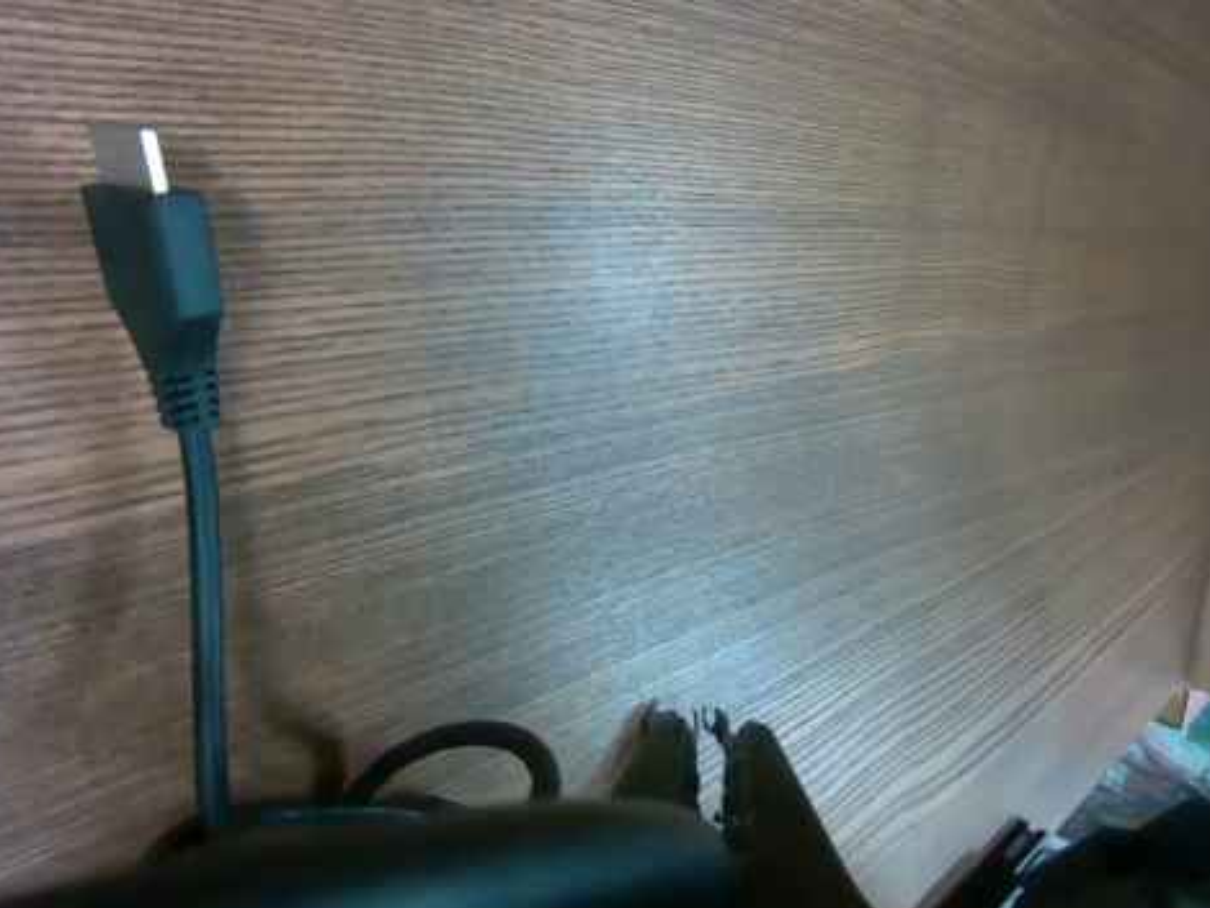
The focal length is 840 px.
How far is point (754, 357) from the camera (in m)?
0.28
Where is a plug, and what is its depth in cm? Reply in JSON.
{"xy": [150, 220], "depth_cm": 13.1}
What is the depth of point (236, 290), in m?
0.17
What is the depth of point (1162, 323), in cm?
55.2
